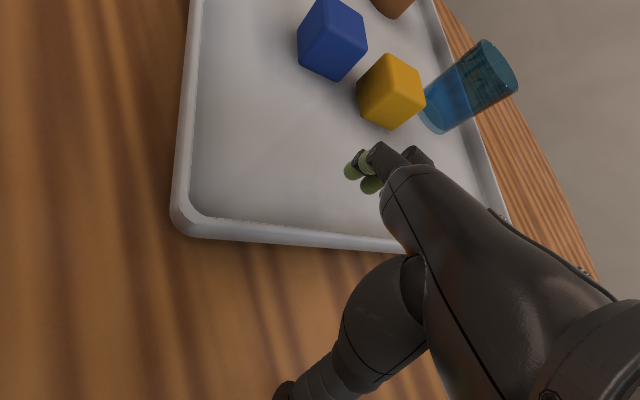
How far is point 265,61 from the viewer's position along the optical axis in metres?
0.28

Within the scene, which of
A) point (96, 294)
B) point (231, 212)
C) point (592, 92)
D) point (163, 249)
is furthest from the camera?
point (592, 92)

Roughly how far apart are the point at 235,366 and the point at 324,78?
0.858ft

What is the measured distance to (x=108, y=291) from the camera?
6.13 inches

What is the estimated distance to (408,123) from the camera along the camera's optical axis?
377mm

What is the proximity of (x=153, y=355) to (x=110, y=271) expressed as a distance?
0.05 m

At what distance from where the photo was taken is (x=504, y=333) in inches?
2.59

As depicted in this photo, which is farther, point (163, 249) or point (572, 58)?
point (572, 58)

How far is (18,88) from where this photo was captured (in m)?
0.17

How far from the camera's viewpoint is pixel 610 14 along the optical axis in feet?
4.73

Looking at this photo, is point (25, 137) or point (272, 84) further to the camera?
point (272, 84)

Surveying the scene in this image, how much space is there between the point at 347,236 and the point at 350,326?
11.7 centimetres

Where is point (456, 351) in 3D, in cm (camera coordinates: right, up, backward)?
(3.1, -3.5, -7.2)

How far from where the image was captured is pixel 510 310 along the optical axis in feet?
0.22

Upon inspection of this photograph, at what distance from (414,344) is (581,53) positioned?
6.728 ft

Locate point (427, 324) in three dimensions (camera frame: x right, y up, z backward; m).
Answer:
(0.029, -0.033, -0.084)

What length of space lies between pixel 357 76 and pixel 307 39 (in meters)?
0.09

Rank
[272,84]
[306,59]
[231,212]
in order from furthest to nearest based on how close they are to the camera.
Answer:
[306,59]
[272,84]
[231,212]

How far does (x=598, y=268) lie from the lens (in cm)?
158.0

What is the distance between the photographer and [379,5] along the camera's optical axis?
44.3 centimetres

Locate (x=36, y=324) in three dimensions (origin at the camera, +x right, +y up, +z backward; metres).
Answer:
(-0.124, -0.054, -0.137)

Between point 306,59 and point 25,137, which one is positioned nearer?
point 25,137

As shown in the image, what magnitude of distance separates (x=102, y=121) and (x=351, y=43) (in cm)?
20.4
